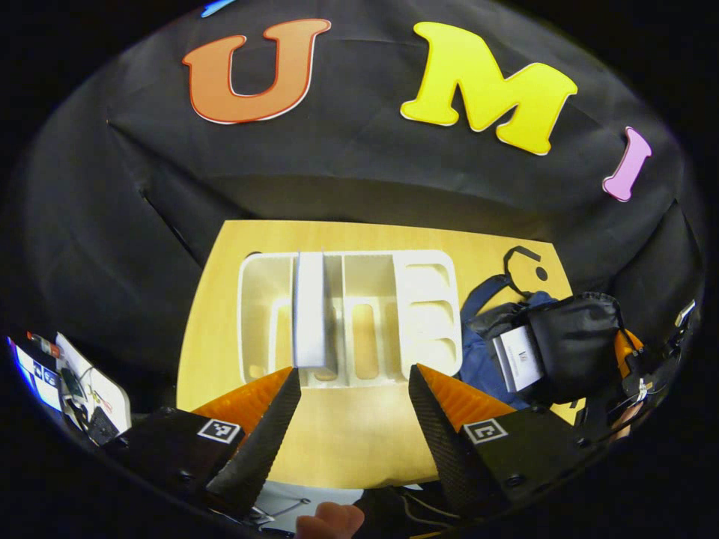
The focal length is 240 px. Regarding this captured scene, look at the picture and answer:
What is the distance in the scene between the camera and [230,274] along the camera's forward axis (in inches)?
20.00

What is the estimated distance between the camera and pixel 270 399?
9.6 cm

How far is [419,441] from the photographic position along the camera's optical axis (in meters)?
0.340

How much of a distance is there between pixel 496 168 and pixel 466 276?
317 mm

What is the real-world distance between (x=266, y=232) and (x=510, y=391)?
74.2 centimetres

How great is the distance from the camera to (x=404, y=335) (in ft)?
1.046

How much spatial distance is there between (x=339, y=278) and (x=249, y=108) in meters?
0.410

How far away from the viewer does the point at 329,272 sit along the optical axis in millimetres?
386

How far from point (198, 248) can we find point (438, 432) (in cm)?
93.5

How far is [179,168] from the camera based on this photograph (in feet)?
1.333

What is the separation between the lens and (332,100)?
314 mm

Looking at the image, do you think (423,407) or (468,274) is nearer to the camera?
(423,407)

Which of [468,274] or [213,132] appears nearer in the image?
[213,132]

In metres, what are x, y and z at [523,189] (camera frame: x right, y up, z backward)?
(0.404, 0.225, -0.455)

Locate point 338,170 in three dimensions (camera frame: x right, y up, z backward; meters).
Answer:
(-0.043, 0.238, -0.463)

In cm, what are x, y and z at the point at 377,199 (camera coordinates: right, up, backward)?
(4.4, 19.0, -54.6)

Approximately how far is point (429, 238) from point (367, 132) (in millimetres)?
363

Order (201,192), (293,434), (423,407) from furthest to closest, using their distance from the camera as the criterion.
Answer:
(201,192), (293,434), (423,407)

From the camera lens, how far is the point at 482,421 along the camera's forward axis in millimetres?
64

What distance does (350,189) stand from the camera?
0.513 m

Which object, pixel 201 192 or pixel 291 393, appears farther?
pixel 201 192

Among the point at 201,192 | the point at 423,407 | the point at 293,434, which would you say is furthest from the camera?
the point at 201,192

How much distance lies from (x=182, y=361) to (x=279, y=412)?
0.460 meters
